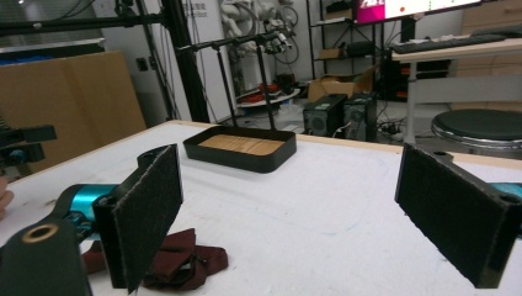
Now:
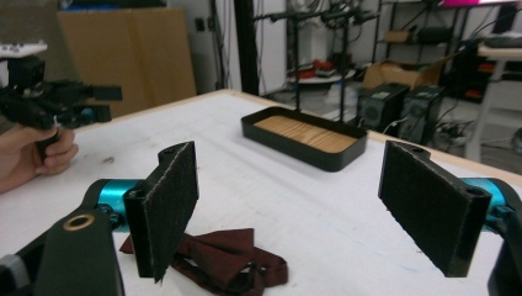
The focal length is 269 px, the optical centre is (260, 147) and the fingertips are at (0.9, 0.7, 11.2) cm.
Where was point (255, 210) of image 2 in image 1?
[199, 216]
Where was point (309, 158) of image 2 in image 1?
[246, 165]
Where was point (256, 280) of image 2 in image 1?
[197, 269]
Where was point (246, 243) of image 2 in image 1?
[187, 241]
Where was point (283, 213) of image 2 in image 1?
[225, 214]
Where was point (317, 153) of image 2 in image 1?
[251, 158]
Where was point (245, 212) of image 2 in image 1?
[190, 220]
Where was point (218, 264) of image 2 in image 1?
[161, 262]
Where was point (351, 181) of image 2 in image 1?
[284, 177]
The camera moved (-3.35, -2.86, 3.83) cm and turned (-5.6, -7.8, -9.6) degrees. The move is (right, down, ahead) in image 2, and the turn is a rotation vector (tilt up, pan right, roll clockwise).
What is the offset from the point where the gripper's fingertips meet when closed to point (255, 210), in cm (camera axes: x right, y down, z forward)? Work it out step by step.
Match in image 1: (199, 216)
Lens distortion: small
With the camera's turn undone = (199, 216) rotated by (5.6, 7.8, 9.6) degrees = (229, 180)
Disparity in y = 180 - 210 = -30 px
Pixels from centre = 180 - 147 = 33 px
Depth = (focal length * move down - pixels from centre * move ahead) / disparity = (269 * (-2.86) - 33 * 3.83) / (-30) = (-769.34 - 126.39) / (-30) = -895.73 / (-30) = 29.9 cm
Right of the camera = (x - centre x) * depth / focal length = (255 - 260) * 29.9 / 269 = -0.6 cm
Down from the camera = (y - centre y) * depth / focal length = (210 - 147) * 29.9 / 269 = 7.0 cm
Offset = (right, down, depth) - fingertips = (-0.6, 7.0, 29.9) - (0.9, 0.7, 11.2) = (-1.5, 6.3, 18.7) cm
Between the fingers? no
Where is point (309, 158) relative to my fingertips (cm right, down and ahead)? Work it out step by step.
Match in image 1: (246, 165)
Lens distortion: small
With the camera's turn undone = (246, 165) rotated by (5.6, 7.8, 9.6) degrees = (282, 139)
Disparity in x = 282 - 309 = -27 px
Pixels from centre = 282 - 260 = 22 px
Depth = (focal length * move right - pixels from centre * move ahead) / disparity = (269 * (-3.35) - 22 * 3.83) / (-27) = (-901.15 - 84.26) / (-27) = -985.41 / (-27) = 36.5 cm
Right of the camera = (x - centre x) * depth / focal length = (309 - 260) * 36.5 / 269 = 6.6 cm
Down from the camera = (y - centre y) * depth / focal length = (158 - 147) * 36.5 / 269 = 1.5 cm
Offset = (right, down, depth) - fingertips = (6.6, 1.5, 36.5) - (0.9, 0.7, 11.2) = (5.7, 0.8, 25.3) cm
Between the fingers? no
